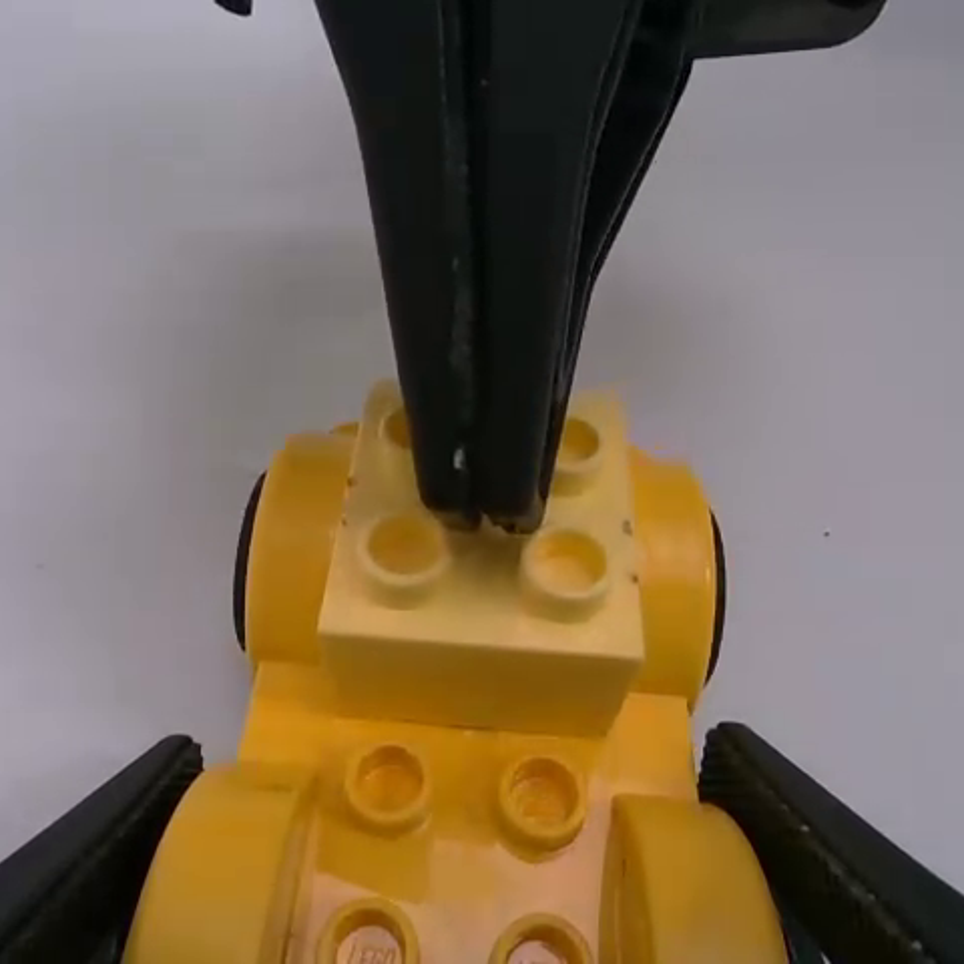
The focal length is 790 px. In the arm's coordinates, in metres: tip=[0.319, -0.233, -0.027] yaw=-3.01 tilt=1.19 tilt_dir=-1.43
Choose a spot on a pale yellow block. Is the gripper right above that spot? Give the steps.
Pale yellow block: at (480, 639)
Spot straight below the gripper: (451, 774)
Gap right in the image ≈ 0.003 m
Gap up in the image ≈ 0.002 m
Image right, in the arm's axes = (cos(yaw), sin(yaw)) = (cos(-3.01), sin(-3.01)) = (-0.991, -0.131)
Image up, in the arm's axes = (-sin(yaw), cos(yaw)) = (0.131, -0.991)
Move = gap right * image right + gap up * image up = 0.003 * (-0.991, -0.131) + 0.002 * (0.131, -0.991) = (-0.003, -0.002) m
Goal = tip + move = (0.319, -0.233) + (-0.003, -0.002) = (0.316, -0.235) m
Distance to move = sqrt((-0.003)^2 + (-0.002)^2) = 0.004 m
Lined up (within 0.02 m)? 0.004 < 0.02, so yes
